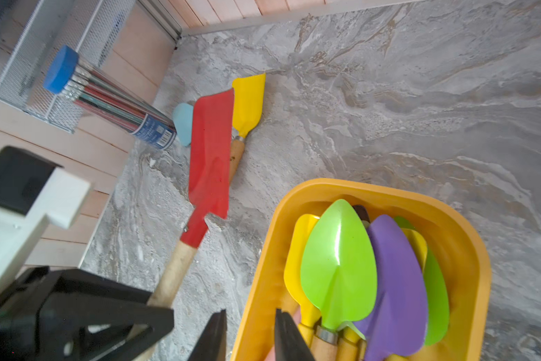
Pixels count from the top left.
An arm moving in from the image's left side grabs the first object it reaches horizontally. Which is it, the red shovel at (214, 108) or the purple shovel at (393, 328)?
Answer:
The red shovel.
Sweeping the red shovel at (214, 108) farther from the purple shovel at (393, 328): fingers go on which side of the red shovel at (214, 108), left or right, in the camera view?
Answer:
Right.
